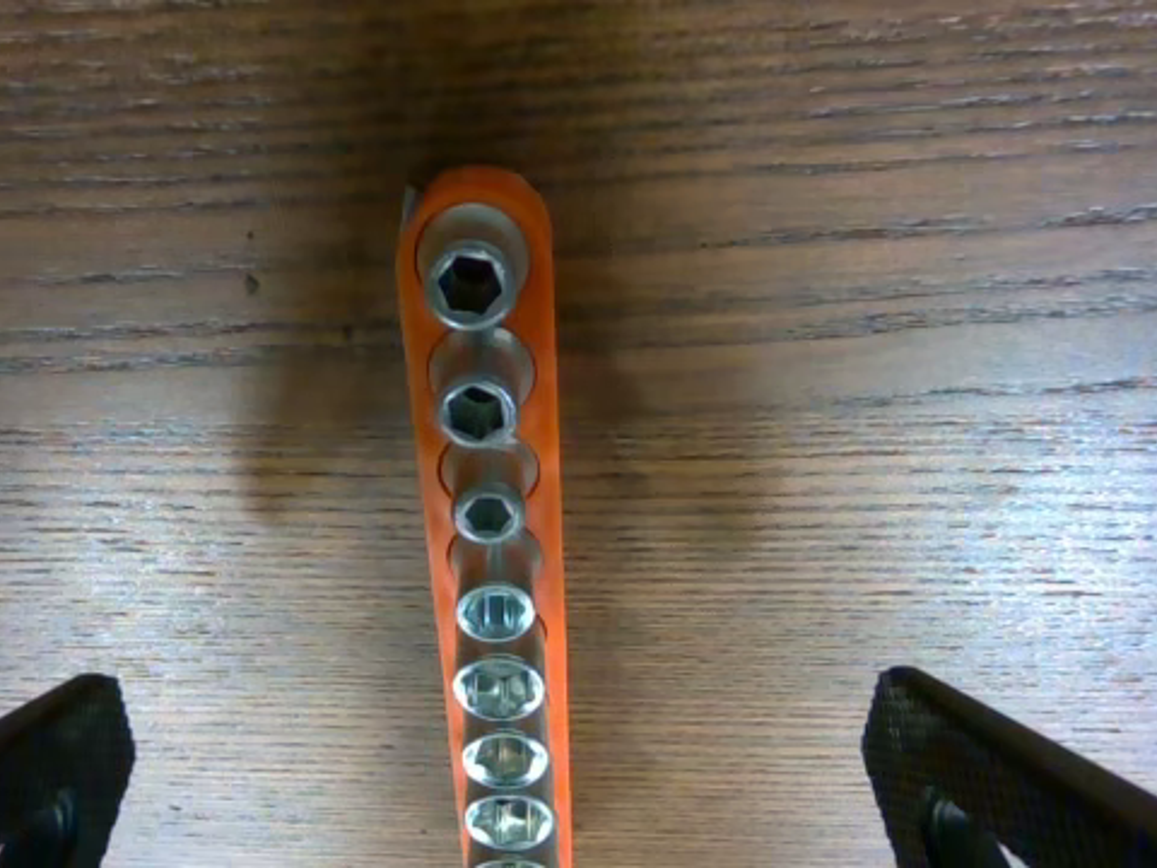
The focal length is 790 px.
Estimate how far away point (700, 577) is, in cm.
11.1
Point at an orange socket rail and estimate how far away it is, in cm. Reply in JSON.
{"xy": [478, 184], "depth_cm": 7.9}
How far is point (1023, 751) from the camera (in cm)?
7.0
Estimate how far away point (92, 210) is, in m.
0.091
